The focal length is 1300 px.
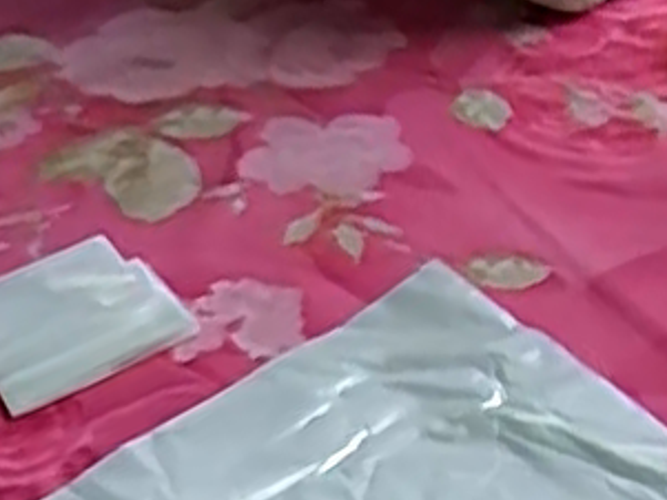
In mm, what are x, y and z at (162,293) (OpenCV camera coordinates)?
(-74, 19, 571)

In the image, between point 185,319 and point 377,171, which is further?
point 377,171

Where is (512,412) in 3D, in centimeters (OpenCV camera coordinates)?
(6.7, 6.0, 48.5)

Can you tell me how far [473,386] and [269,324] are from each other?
0.320 ft

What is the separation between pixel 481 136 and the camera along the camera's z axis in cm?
65.0

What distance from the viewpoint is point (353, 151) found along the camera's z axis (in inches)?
25.46

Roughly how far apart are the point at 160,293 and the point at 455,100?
19.7 centimetres

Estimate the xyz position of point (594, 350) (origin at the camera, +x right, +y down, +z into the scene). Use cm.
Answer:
(10.3, 4.0, 51.3)

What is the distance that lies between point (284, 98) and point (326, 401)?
232mm

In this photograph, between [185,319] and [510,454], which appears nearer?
[510,454]

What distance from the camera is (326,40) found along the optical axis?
2.417 feet

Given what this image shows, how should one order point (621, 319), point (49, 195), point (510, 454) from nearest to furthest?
point (510, 454), point (621, 319), point (49, 195)

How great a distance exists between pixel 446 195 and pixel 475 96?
8.7cm

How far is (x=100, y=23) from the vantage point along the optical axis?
0.797 meters

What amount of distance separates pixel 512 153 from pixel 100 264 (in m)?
0.206

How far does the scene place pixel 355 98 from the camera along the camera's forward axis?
68.7cm

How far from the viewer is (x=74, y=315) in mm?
563

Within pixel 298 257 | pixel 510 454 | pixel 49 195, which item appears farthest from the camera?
pixel 49 195

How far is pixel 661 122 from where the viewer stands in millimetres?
642

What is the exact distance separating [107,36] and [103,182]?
0.131 metres

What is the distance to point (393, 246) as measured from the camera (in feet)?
1.908

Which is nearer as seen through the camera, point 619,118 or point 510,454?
point 510,454

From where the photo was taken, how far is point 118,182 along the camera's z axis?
26.30 inches
